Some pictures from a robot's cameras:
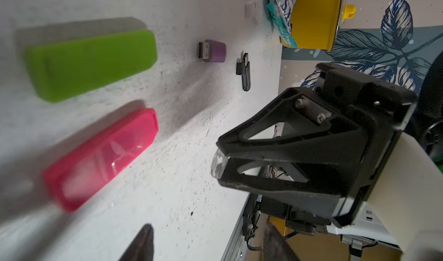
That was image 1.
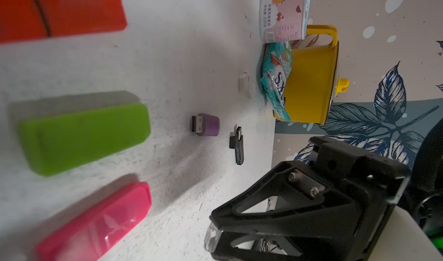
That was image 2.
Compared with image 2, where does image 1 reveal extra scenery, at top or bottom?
Bottom
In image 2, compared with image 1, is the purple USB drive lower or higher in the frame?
Lower
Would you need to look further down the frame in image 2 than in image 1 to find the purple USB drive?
Yes
